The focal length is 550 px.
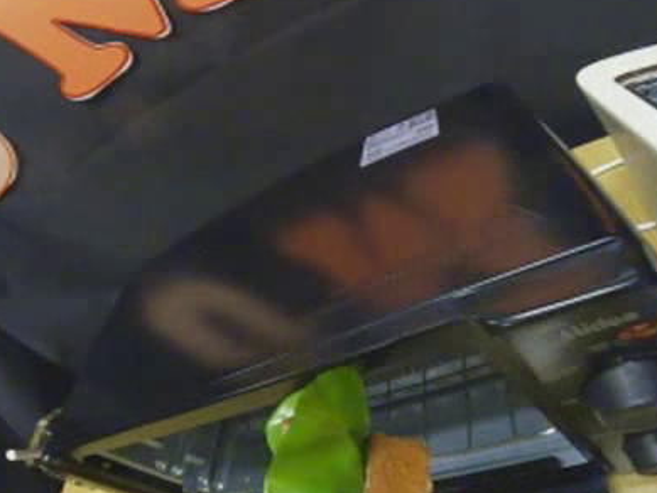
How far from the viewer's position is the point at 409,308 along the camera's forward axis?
0.17 metres

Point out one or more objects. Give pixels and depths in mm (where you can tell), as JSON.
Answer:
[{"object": "wire rack", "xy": [466, 407]}, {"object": "black oven", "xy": [416, 289], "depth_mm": 181}]

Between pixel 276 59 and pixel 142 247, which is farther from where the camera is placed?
pixel 142 247

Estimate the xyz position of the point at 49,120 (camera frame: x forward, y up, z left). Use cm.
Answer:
(66.4, 21.2, 36.7)

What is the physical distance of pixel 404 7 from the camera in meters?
0.53

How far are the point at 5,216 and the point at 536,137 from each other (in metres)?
0.83

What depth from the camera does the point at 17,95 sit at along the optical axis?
25.03 inches

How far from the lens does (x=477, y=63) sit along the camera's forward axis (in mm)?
556

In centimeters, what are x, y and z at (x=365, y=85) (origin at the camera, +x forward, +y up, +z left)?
(59.4, 20.8, -3.9)

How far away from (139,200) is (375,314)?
641 mm

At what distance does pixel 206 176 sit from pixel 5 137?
1.019 ft

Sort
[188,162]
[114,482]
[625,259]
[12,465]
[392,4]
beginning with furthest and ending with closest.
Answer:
[12,465] → [188,162] → [392,4] → [114,482] → [625,259]

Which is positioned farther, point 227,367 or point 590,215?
point 227,367

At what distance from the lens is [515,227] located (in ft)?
0.58

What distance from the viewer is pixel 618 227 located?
15.1 centimetres

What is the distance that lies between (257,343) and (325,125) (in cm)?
46.6

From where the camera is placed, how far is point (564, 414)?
17.3 cm

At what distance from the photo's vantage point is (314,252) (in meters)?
0.25
